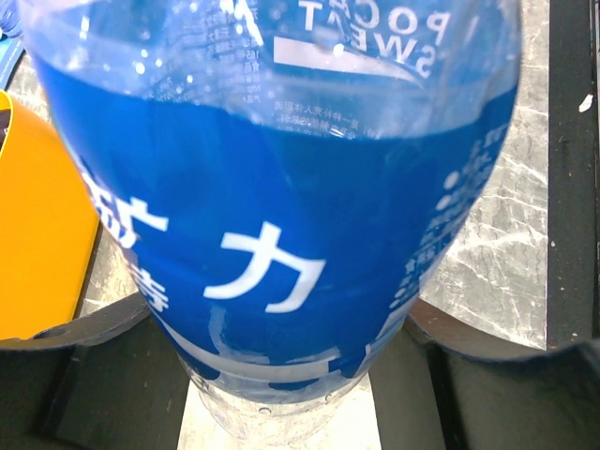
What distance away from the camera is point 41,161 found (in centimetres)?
31.8

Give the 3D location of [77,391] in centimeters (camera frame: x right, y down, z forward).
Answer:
(-3.9, 2.9, 6.3)

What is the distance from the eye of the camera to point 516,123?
271mm

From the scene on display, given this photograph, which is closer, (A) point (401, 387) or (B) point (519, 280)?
(A) point (401, 387)

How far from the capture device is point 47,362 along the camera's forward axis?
5.5 cm

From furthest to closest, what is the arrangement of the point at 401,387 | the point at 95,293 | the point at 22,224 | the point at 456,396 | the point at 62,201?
the point at 95,293 → the point at 62,201 → the point at 22,224 → the point at 401,387 → the point at 456,396

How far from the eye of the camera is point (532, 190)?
9.95 inches

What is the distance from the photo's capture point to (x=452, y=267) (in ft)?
0.840

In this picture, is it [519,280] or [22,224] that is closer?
[519,280]

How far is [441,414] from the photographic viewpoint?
0.228 feet

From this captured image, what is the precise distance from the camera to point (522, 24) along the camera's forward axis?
290 mm

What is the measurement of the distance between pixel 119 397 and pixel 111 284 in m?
0.318

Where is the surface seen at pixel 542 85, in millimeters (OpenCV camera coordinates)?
(183, -106, 272)

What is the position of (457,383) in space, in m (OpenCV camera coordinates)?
(0.027, 0.026, 0.061)

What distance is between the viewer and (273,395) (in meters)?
0.087

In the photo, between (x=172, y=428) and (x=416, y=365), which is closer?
(x=416, y=365)

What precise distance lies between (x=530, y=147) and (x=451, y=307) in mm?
130

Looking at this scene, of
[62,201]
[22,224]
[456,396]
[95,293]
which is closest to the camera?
[456,396]

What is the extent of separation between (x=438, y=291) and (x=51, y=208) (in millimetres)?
332

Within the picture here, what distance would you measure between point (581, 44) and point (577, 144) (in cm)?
8.5

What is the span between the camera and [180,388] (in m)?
0.117

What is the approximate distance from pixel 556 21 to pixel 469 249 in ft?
0.652

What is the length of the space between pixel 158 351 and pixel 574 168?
0.284 m
